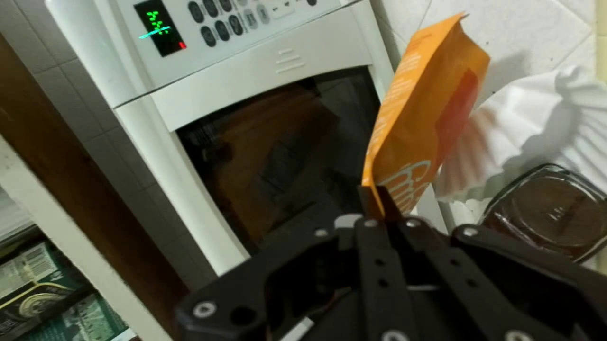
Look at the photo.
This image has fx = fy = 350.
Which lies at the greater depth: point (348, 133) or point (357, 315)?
point (348, 133)
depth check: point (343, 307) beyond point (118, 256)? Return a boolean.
false
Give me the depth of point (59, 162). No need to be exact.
~0.34 m
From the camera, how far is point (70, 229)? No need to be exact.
~0.30 m
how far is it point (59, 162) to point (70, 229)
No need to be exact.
~0.08 m
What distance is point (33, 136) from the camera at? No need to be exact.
~0.32 m
